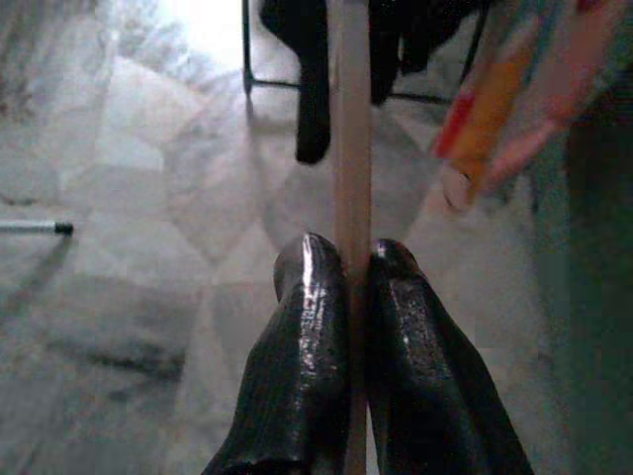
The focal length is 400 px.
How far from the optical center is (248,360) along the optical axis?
0.065 m

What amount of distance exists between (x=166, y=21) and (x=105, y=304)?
87.9cm

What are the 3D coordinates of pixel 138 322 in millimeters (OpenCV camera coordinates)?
(-341, 168, 768)

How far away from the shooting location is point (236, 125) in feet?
3.297

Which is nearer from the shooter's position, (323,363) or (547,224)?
(323,363)

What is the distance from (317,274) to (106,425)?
766 mm

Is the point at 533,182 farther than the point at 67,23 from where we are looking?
No

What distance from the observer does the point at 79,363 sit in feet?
2.376

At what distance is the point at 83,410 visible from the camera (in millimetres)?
685

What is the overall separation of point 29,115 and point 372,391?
1.192 metres

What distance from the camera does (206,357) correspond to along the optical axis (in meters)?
0.744

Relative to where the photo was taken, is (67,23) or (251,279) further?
(67,23)

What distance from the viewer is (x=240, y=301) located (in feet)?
2.617

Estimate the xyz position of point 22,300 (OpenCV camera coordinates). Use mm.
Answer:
(-574, 128, 780)

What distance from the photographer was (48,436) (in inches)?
26.10

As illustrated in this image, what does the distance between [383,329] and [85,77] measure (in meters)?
1.239

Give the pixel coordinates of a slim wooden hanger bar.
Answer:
(351, 119)

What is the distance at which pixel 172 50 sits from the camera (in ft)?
3.712
